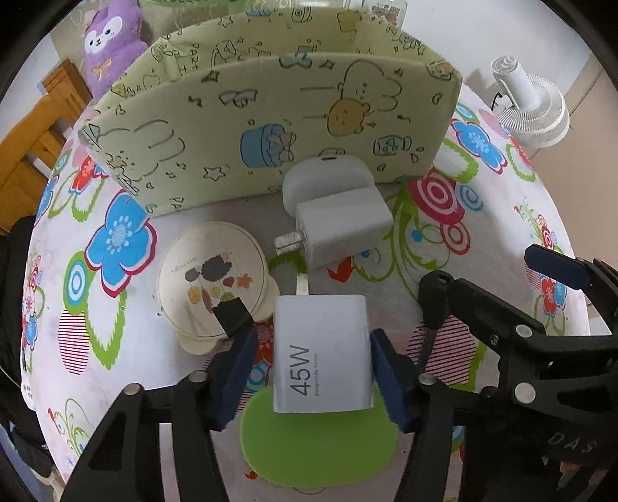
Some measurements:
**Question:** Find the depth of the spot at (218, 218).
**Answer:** 5.8 inches.

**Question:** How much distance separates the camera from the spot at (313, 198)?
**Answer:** 4.7 inches.

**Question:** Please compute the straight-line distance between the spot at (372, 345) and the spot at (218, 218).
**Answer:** 4.8 inches.

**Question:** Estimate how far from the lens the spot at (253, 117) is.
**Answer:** 3.4 inches.

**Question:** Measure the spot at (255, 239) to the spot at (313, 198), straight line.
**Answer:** 1.7 inches.

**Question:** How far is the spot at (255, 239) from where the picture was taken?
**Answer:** 5.5 inches.

